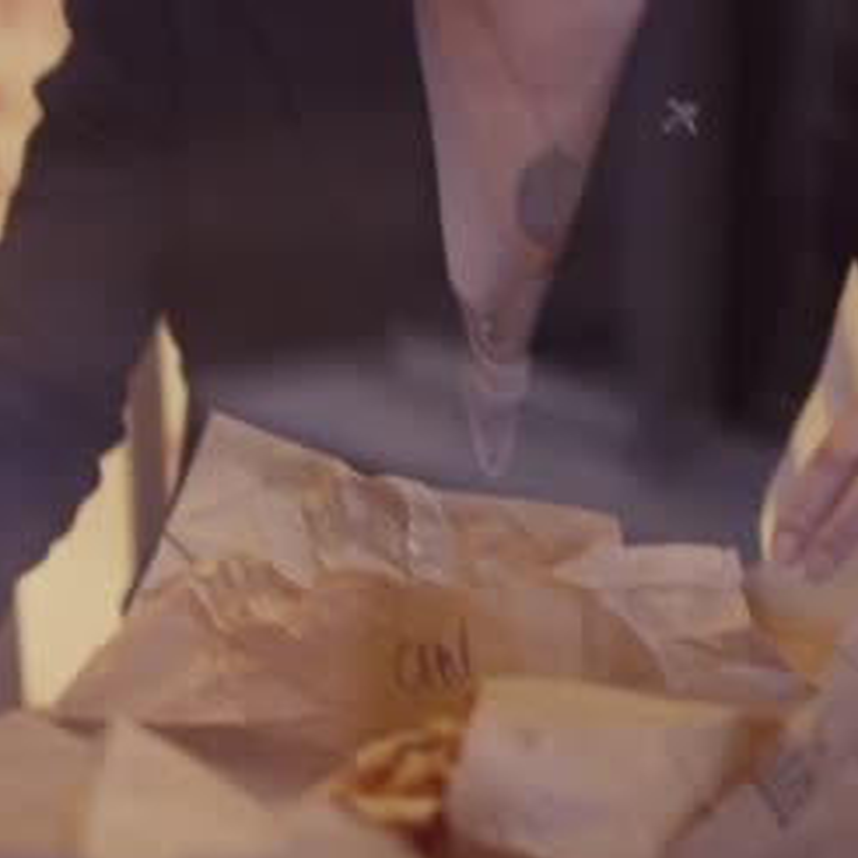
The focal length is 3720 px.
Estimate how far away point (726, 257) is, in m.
1.694
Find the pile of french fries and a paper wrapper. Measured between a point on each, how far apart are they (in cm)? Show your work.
Pile of french fries: pixel (400, 779), depth ≈ 144.8 cm
Paper wrapper: pixel (400, 607), depth ≈ 154.0 cm
Difference across the image ≈ 6.4 cm
Depth difference = 154.0 − 144.8 = 9.2 cm
Distance = √(difference across the image² + depth difference²) = √(6.4² + 9.2²) = 11.2 cm
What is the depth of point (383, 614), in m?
1.540
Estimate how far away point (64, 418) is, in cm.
160.2
